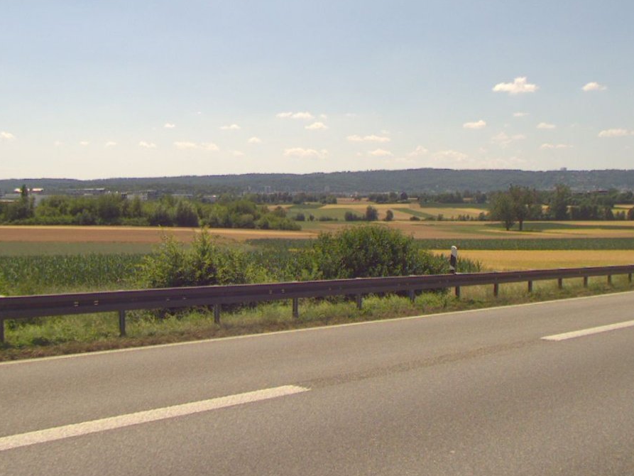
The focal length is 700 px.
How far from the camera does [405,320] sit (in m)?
13.8

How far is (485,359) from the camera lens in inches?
369

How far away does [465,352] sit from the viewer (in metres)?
9.94

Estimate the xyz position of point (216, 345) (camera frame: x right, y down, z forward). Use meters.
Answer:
(-1.45, 1.49, 10.07)

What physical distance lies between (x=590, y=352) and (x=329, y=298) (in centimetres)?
795

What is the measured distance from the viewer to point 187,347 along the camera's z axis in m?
9.78

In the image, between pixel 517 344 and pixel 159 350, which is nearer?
pixel 159 350

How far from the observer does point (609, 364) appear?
9.06 meters

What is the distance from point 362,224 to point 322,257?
6.86 feet

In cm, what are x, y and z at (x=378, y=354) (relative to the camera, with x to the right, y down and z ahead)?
(79, 150, 962)

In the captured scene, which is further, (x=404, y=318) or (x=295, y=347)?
(x=404, y=318)

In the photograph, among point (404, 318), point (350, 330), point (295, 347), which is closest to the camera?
point (295, 347)

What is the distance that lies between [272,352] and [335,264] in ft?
35.6

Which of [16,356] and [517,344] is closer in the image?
[16,356]

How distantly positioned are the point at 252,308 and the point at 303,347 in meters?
5.52

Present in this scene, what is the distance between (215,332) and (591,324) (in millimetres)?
6957

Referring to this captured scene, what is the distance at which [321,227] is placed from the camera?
2154 cm

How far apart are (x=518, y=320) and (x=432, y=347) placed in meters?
4.24

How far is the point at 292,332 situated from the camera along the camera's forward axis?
38.3 feet

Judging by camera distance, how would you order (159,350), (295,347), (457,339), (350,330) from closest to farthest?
(159,350) < (295,347) < (457,339) < (350,330)

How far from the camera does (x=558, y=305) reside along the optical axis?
57.7 feet

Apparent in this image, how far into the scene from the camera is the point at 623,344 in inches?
423

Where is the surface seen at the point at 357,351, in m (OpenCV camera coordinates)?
(0.52, 1.48, 9.67)
